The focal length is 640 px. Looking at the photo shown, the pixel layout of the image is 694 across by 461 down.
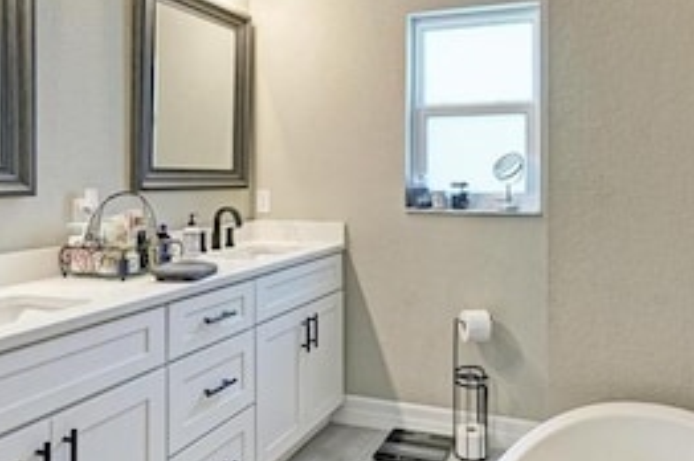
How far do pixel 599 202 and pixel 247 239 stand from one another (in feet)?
6.36

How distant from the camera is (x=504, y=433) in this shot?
9.40ft

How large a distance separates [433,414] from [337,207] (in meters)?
1.07

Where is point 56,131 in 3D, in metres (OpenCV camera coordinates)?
(-0.98, -0.36, 2.26)

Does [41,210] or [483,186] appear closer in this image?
[41,210]

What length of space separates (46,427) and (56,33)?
1317 millimetres

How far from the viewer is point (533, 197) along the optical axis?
111 inches

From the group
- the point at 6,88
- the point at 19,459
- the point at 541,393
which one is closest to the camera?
the point at 19,459

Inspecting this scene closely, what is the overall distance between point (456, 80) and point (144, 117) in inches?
55.3

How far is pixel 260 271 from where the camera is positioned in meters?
2.47

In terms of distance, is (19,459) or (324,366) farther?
(324,366)

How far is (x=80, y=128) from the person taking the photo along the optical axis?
236cm

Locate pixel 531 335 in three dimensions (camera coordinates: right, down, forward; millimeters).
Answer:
(827, 443, 2796)

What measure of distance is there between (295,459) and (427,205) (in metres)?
1.25

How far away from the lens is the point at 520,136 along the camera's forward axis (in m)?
2.84

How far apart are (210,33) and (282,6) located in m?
0.45

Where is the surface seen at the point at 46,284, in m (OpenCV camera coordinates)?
(-0.93, 0.15, 2.13)

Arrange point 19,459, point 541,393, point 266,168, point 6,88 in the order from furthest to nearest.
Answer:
1. point 266,168
2. point 541,393
3. point 6,88
4. point 19,459

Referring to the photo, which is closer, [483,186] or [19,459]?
[19,459]

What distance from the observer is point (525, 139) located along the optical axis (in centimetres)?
282

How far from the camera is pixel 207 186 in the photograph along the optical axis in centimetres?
299

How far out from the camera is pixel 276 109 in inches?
128

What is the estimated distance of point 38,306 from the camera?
1922 mm
